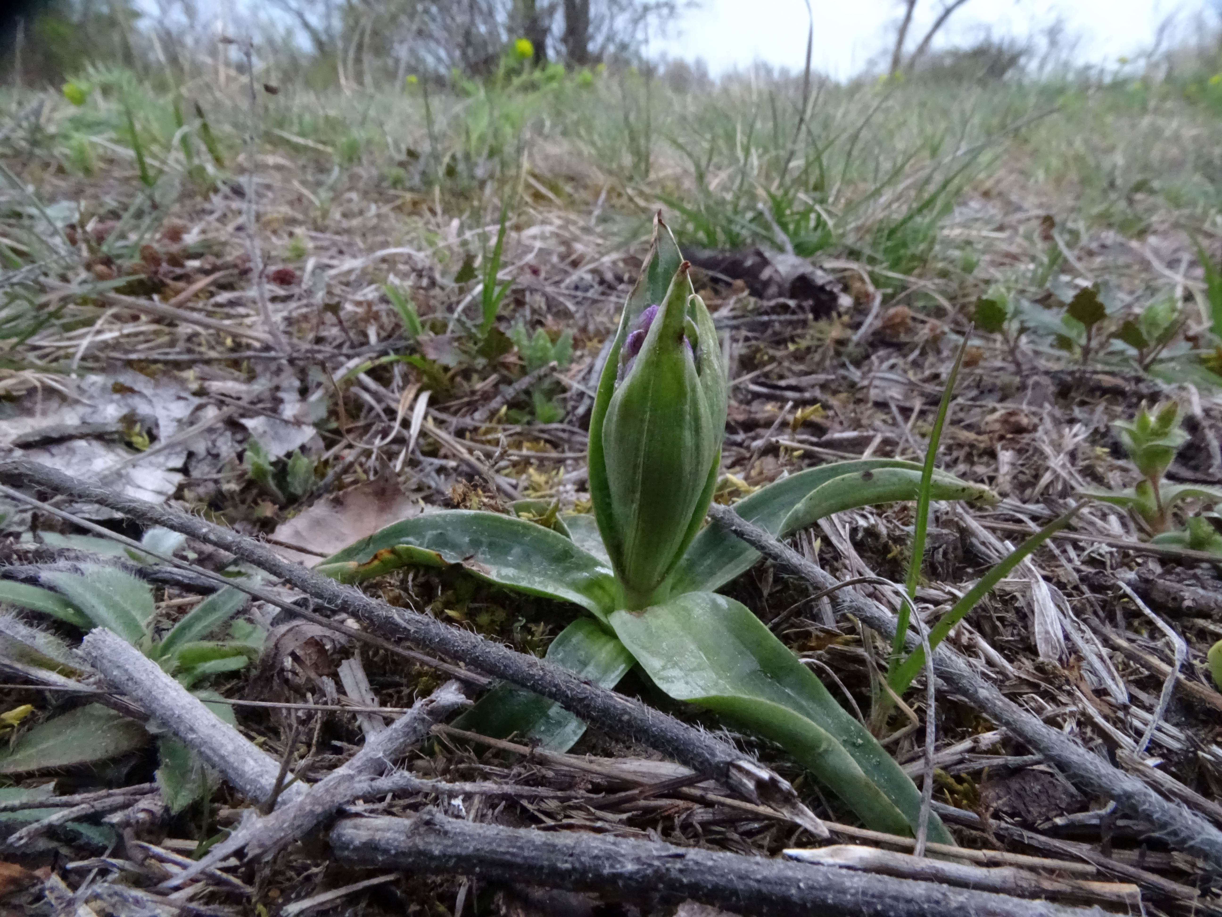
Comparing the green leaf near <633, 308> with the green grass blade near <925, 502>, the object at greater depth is the green leaf.
